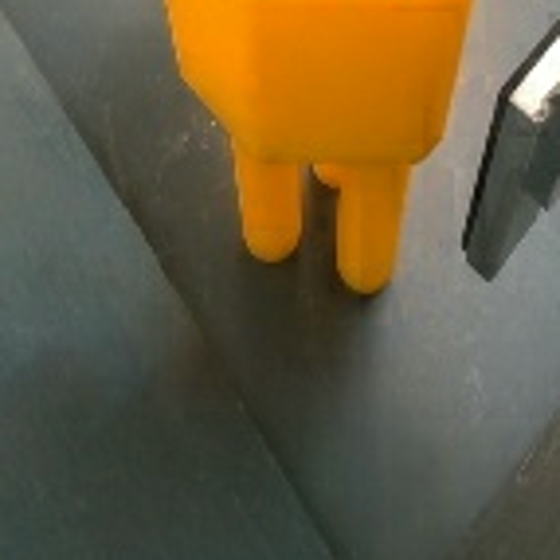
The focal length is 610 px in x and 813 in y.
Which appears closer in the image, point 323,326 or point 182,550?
point 182,550

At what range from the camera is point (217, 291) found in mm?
197

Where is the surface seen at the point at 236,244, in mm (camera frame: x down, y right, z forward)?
(-9, -14, 202)

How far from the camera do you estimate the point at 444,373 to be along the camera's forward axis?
0.183 metres

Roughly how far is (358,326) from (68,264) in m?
0.085

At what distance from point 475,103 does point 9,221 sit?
158 millimetres

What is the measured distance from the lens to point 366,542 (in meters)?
0.168

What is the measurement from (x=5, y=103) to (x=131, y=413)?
0.094m

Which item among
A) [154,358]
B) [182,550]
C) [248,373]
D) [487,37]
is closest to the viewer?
[182,550]

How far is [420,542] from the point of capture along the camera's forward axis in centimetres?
16.7

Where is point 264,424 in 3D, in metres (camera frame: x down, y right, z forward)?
(0.031, -0.004, 0.181)

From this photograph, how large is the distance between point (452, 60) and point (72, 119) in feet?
0.505

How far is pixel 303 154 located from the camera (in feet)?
0.443

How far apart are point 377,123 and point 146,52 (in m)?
0.136

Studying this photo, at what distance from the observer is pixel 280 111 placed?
0.415ft

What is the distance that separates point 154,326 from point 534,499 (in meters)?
0.104

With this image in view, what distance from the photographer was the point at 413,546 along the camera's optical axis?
0.547 feet

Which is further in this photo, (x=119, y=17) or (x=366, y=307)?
(x=119, y=17)

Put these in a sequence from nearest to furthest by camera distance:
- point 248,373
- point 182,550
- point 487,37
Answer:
point 182,550
point 248,373
point 487,37

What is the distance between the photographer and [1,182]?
171mm

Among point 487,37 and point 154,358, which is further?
point 487,37

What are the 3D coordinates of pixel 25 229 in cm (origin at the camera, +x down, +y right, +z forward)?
(-1.0, -6.7, 16.4)

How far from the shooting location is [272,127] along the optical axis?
0.130 metres
